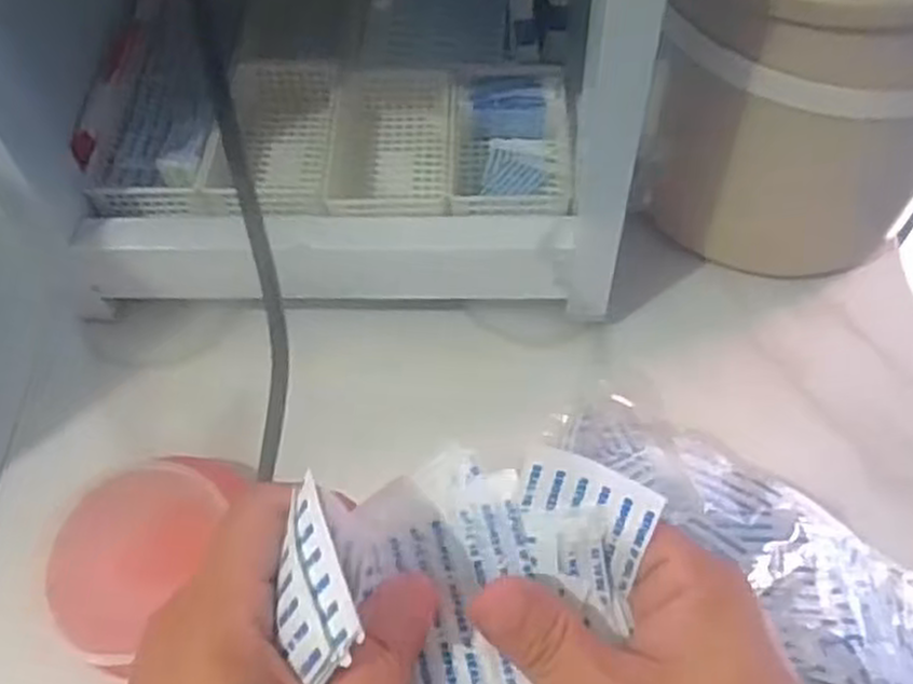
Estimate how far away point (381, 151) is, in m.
0.54
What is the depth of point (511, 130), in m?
0.53
